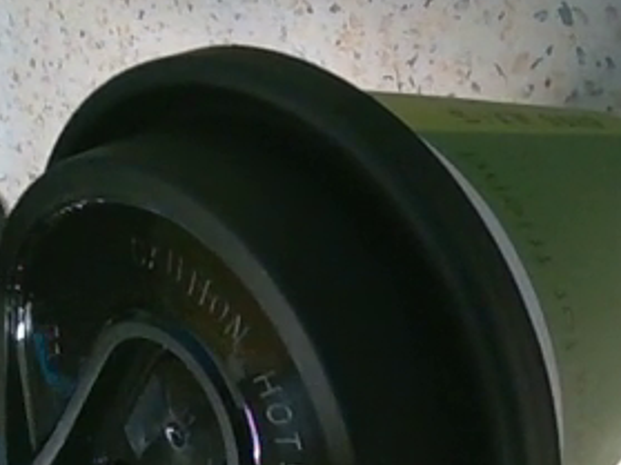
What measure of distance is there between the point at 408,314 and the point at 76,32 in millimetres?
255

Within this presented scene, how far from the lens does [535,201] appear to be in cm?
11.4

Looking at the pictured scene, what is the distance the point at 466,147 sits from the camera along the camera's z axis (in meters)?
0.114

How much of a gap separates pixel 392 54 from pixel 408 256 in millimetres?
138

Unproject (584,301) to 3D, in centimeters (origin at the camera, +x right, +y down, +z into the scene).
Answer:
(3.5, 0.9, 11.0)

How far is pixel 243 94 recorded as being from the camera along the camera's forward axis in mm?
106

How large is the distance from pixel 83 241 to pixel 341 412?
43mm

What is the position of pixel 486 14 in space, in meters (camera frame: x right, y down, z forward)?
(0.041, -0.050, 0.203)

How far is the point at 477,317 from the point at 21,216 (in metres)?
0.061

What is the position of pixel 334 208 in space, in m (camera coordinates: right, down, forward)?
(0.003, -0.003, 0.097)

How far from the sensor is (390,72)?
0.225 metres

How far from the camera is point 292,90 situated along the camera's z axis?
10.2 centimetres

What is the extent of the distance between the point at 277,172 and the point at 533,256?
3.3 cm

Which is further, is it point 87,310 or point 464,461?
point 87,310

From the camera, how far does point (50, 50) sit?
333mm

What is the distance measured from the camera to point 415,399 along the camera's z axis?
0.090 metres

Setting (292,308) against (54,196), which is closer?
(292,308)

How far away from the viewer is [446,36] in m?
0.212

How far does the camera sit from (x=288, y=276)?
8.9 cm

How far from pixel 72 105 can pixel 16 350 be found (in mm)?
219

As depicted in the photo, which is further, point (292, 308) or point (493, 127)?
point (493, 127)
